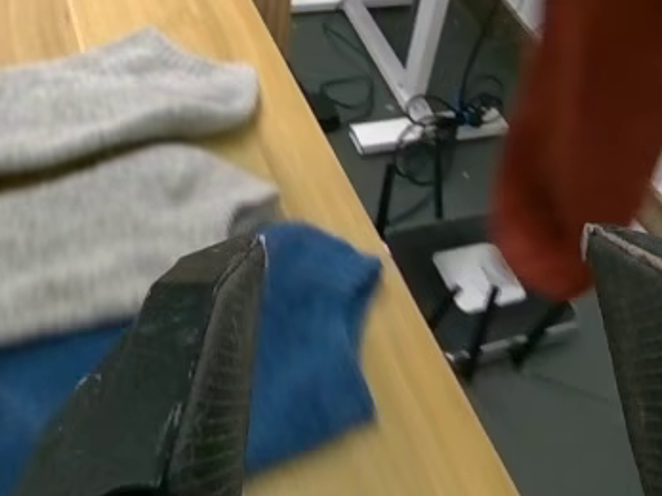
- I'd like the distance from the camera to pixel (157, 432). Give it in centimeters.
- 6.4 cm
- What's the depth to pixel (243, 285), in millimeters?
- 90 mm
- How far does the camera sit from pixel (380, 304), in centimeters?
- 31.3 cm
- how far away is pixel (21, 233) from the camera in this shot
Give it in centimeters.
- 30.8 cm
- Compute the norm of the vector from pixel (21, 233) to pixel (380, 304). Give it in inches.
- 5.9 in
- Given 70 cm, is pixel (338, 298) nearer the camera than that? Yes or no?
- Yes
